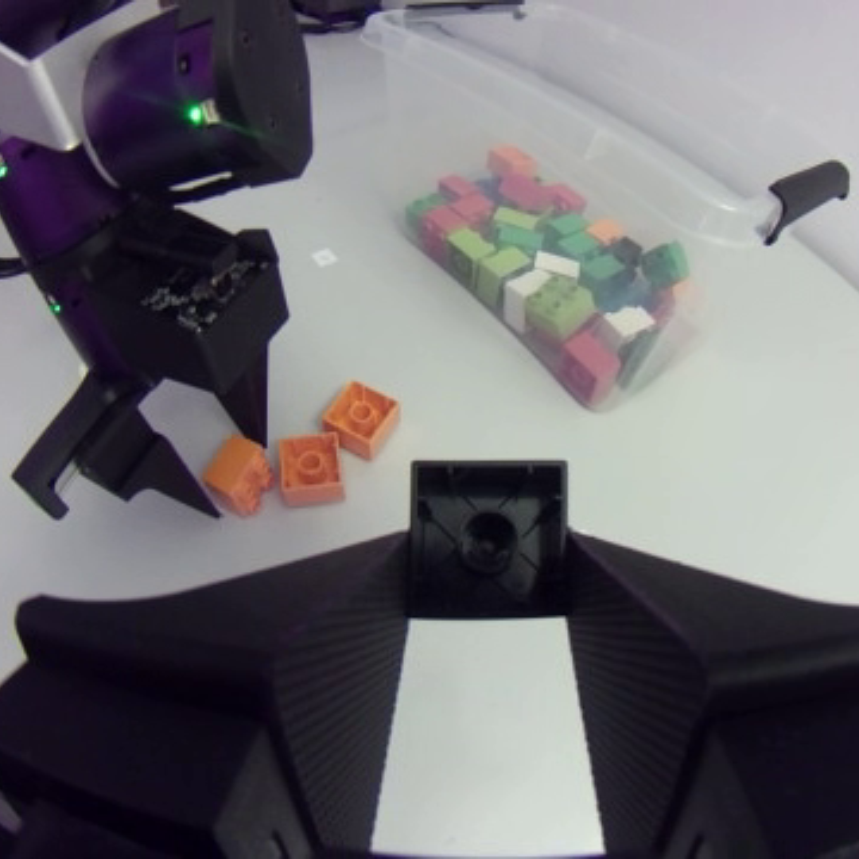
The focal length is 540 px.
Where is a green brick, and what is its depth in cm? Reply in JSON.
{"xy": [561, 309], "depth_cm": 30.7}
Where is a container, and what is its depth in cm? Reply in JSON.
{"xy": [569, 134], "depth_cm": 21.2}
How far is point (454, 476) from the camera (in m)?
0.106
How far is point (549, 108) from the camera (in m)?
0.214
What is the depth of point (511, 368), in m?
0.353
